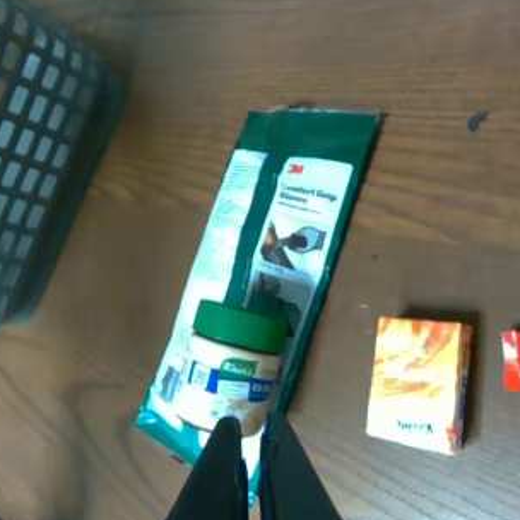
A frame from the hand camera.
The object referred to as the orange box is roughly 76 millimeters long.
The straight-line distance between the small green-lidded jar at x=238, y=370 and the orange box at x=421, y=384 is 117 millimeters.
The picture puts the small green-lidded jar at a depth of 369 millimeters.
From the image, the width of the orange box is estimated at 54 millimeters.
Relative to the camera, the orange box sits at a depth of 325 millimeters.
